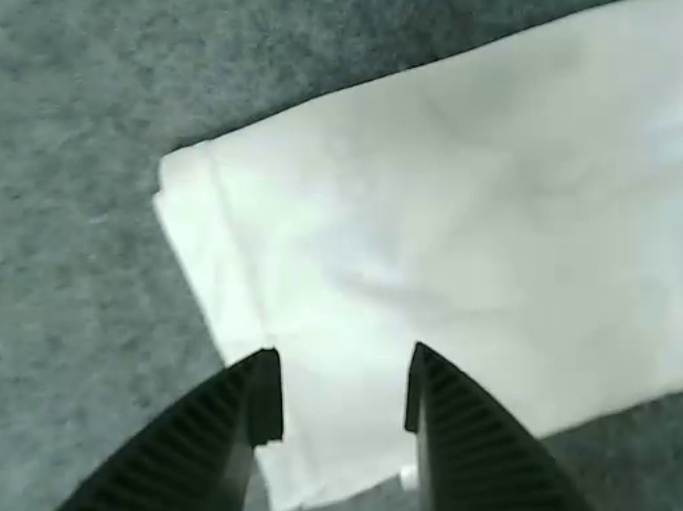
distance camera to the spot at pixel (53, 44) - 8.7 in
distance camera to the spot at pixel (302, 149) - 8.7 in
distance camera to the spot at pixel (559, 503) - 3.3 in
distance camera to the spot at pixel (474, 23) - 8.4 in
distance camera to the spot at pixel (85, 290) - 9.2 in
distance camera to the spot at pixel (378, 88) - 8.6 in
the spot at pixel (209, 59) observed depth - 8.6 in
